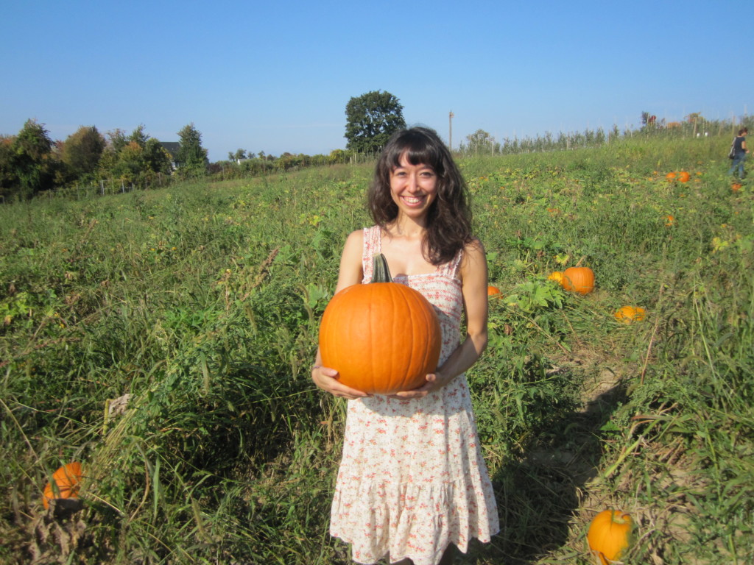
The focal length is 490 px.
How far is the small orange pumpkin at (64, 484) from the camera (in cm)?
210.7
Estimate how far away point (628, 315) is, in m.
3.624
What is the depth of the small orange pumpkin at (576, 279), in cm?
428.9
